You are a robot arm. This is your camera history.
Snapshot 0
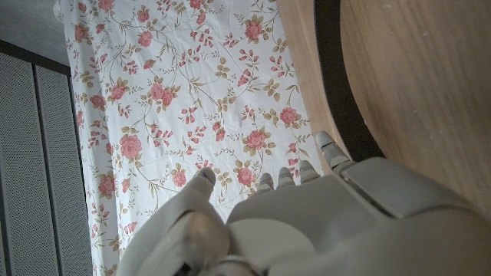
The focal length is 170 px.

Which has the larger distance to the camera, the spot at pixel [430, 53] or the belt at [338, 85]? the belt at [338, 85]
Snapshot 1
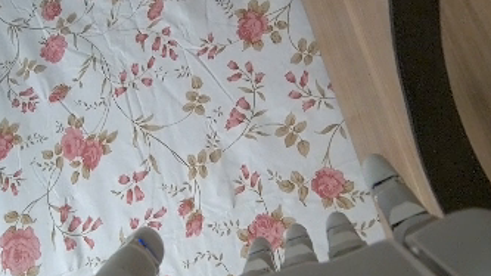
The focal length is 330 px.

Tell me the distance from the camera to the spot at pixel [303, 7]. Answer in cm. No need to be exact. 61 cm
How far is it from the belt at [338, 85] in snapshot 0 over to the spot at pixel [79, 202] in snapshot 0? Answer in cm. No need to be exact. 171 cm
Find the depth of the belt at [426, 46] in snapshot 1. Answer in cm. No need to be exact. 23 cm
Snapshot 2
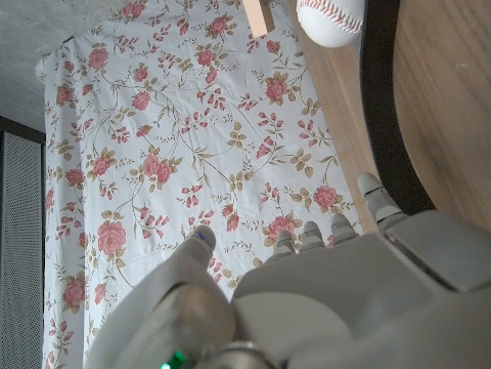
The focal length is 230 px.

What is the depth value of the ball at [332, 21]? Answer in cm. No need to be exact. 19 cm
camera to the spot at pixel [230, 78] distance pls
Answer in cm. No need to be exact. 65 cm
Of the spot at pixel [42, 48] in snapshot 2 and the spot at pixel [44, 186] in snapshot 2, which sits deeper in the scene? the spot at pixel [44, 186] in snapshot 2
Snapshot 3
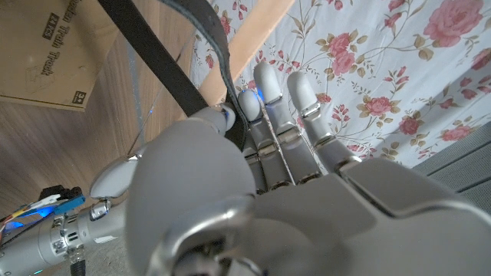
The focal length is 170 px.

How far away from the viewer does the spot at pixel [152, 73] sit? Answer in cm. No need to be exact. 51 cm
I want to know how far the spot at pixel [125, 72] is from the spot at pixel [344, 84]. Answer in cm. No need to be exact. 61 cm
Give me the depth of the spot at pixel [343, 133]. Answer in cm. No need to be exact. 60 cm
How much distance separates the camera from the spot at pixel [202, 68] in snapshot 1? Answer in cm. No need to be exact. 61 cm
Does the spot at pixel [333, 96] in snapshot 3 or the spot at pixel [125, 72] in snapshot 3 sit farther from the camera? the spot at pixel [333, 96] in snapshot 3
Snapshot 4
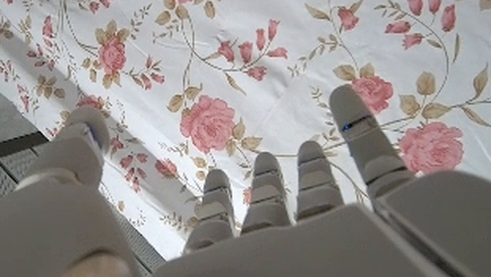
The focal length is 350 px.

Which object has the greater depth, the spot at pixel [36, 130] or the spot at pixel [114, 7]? the spot at pixel [36, 130]
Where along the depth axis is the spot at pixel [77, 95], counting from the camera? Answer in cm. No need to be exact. 62 cm
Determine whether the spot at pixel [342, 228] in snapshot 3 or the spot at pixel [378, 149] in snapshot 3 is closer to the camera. the spot at pixel [342, 228] in snapshot 3
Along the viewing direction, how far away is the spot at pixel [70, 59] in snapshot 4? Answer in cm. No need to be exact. 60 cm
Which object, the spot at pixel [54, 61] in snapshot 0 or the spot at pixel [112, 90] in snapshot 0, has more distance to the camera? the spot at pixel [54, 61] in snapshot 0
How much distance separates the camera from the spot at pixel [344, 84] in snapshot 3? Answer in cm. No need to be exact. 52 cm
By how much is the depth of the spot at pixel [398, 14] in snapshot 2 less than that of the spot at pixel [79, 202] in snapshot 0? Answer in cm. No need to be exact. 105 cm
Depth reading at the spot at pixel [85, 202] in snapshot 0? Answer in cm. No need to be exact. 127 cm
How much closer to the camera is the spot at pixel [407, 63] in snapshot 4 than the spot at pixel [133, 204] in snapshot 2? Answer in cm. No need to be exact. 16 cm
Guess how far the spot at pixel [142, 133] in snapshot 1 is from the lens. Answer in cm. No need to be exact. 59 cm
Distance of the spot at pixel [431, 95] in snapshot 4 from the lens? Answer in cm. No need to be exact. 47 cm
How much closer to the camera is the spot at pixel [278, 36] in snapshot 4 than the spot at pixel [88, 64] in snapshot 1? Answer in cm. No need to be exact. 15 cm
